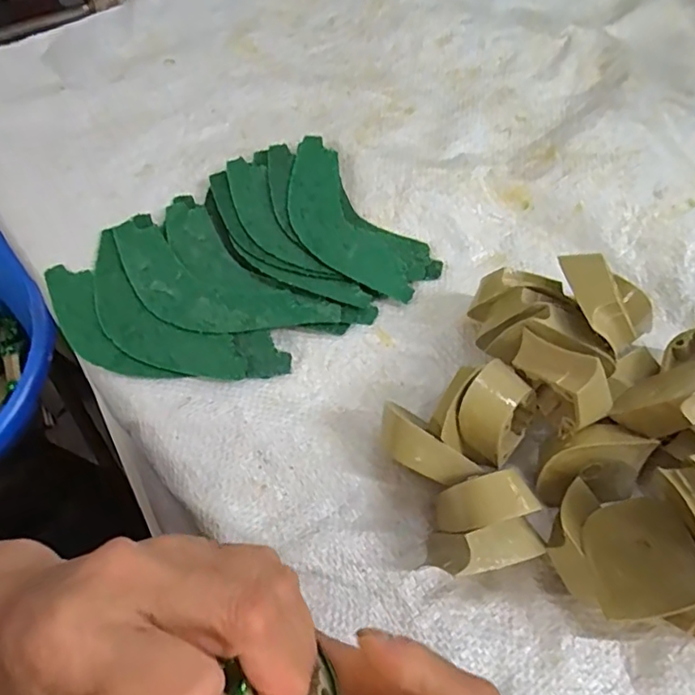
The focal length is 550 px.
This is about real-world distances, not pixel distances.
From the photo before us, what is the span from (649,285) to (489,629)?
23.0 centimetres

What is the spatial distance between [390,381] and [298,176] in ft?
0.506

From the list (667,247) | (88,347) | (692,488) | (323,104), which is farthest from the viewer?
(323,104)

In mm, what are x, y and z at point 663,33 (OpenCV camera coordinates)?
(261, -259, 458)

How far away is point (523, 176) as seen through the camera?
37.9cm

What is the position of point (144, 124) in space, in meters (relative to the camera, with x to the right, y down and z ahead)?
(-0.146, -0.160, 0.398)

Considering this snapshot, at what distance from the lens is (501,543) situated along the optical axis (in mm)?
244

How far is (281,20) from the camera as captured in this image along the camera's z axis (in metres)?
0.467

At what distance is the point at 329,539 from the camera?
27.0cm

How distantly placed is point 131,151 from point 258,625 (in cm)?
34.0

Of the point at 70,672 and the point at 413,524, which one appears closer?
the point at 70,672

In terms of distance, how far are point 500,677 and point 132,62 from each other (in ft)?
1.549

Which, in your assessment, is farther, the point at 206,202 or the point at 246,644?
the point at 206,202

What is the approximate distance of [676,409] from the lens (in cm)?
24.7

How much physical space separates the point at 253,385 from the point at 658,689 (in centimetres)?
24.2

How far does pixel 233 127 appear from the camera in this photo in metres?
0.399

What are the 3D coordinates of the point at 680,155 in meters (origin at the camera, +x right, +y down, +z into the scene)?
(0.231, -0.133, 0.384)

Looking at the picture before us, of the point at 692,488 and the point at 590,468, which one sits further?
the point at 590,468

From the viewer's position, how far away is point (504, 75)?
0.428 meters

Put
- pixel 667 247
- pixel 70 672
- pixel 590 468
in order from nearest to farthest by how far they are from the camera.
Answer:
pixel 70 672
pixel 590 468
pixel 667 247

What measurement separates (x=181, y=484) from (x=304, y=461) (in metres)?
0.065

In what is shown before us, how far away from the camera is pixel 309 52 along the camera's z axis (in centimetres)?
44.3

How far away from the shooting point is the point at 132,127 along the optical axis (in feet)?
1.301
